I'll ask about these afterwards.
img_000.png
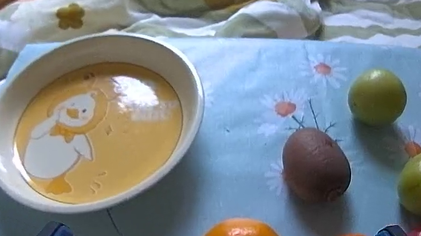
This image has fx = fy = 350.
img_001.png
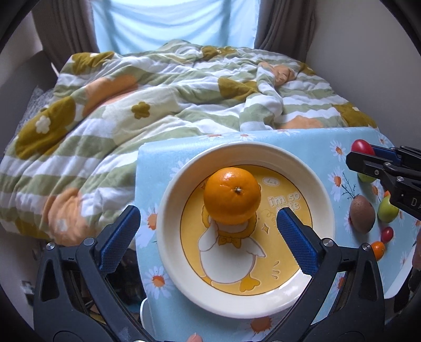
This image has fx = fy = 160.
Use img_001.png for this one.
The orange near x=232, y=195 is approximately 5.6 cm in width.
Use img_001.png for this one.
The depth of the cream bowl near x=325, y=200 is 16.0 cm.
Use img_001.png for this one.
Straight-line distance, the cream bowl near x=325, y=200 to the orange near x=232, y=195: 12.6 cm.
